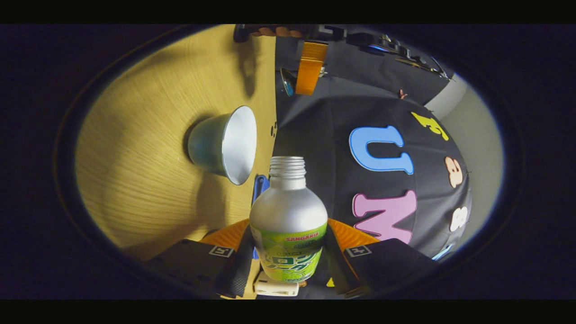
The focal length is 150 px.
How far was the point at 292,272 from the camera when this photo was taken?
9.5 cm

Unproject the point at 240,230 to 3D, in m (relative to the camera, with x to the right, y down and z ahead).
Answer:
(-0.040, 0.061, 0.104)

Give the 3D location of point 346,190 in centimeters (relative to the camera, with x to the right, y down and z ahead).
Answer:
(23.9, 11.4, 55.8)

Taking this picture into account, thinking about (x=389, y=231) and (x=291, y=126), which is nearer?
(x=389, y=231)

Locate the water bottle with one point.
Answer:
(288, 221)

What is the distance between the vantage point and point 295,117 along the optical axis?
2.010 ft

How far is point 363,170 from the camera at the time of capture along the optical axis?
54.8 cm

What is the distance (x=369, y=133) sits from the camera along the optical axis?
0.564 meters

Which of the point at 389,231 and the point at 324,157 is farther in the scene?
the point at 324,157

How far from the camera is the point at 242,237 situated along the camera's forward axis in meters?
0.092

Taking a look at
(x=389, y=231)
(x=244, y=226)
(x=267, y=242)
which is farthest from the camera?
(x=389, y=231)

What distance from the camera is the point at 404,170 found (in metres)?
0.500

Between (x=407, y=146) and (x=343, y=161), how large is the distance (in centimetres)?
37.2

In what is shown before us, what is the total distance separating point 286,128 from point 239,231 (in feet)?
1.923

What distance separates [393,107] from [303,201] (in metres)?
0.850

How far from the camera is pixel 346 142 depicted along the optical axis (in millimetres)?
578

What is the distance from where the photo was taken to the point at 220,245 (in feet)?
0.255

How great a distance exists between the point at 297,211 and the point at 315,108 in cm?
61.0
